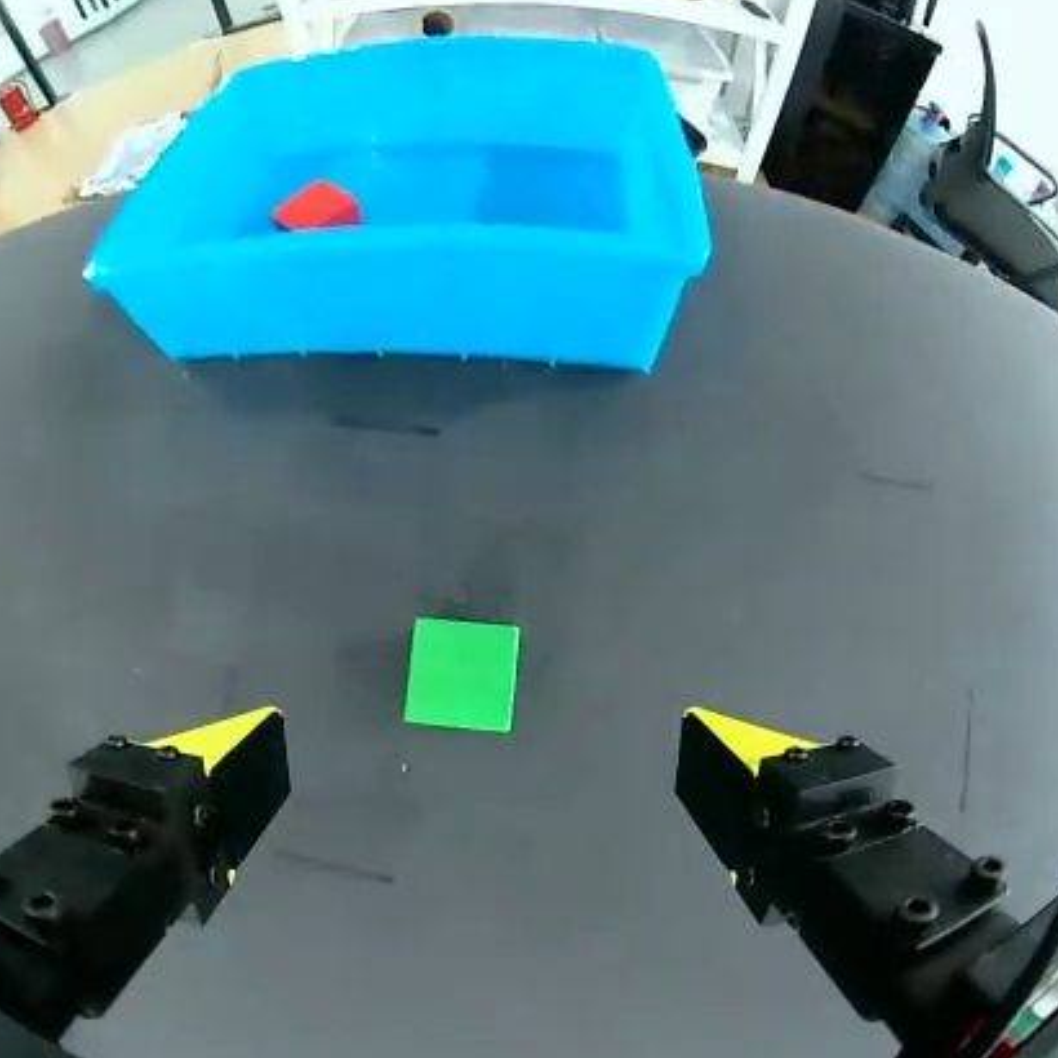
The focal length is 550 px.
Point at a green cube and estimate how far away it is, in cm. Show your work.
Position in the image: (463, 674)
Endpoints: (408, 671), (516, 679)
Size in the image = sqrt((516 - 408)**2 + (679 - 671)**2) = 108 px
True size ~ 2.9 cm
Depth = focal length * true size / size in the image = 550 * 2.9 / 108 = 14.8 cm
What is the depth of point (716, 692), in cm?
16.3
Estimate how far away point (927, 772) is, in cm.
14.8
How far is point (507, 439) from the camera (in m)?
0.19
